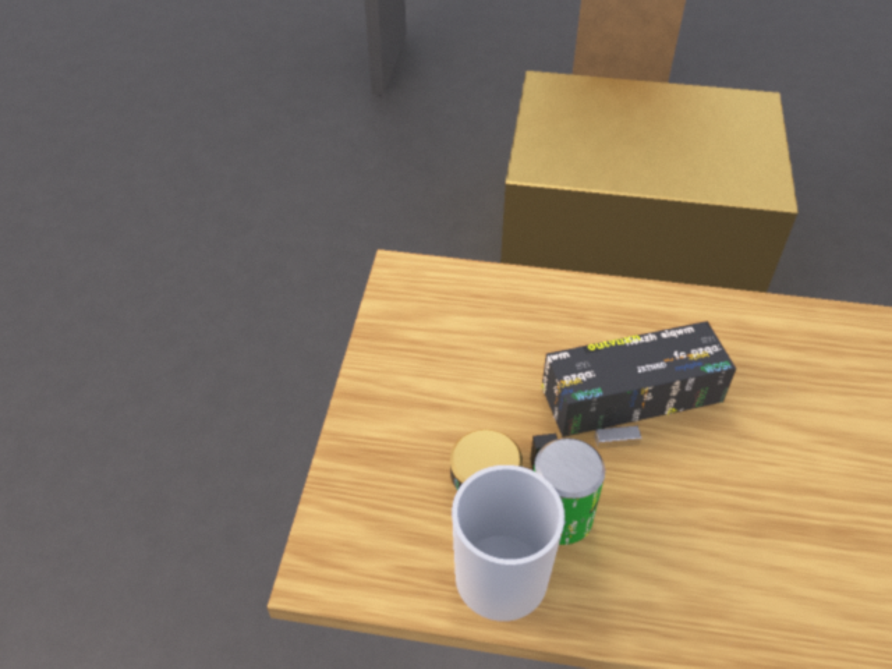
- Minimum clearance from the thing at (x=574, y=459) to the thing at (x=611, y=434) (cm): 7.0
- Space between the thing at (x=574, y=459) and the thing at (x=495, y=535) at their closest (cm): 1.1
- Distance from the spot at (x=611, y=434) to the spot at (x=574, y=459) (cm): 14.9
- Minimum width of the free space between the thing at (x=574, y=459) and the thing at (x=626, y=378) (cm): 7.3
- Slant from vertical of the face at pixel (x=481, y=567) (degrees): 2
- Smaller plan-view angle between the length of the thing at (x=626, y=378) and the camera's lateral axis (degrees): 14
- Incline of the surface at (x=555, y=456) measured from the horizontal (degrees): 0
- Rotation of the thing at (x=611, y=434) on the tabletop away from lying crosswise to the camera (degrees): 6
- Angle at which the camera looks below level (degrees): 49
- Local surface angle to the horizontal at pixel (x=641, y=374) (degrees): 0
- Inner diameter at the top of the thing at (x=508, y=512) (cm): 10.0
